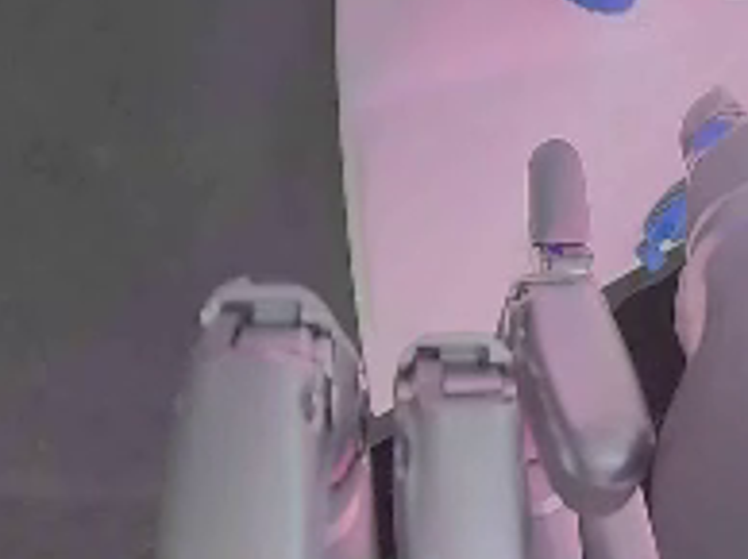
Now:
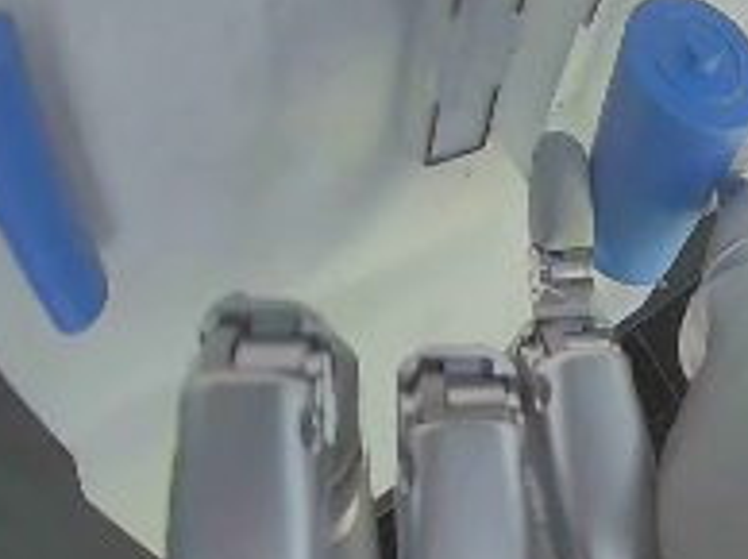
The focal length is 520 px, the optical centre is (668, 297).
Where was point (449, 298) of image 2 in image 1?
[629, 106]
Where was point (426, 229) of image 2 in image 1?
[640, 22]
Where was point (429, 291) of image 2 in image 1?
[621, 89]
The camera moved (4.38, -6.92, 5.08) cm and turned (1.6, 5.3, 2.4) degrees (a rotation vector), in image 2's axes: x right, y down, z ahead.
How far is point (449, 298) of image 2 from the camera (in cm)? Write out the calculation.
Same point in image 1: (629, 106)
Lens distortion: too large to triangulate
Depth: about 20.3 cm
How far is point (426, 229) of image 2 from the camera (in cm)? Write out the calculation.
Same point in image 1: (640, 22)
Lens distortion: too large to triangulate
Depth: about 15.8 cm
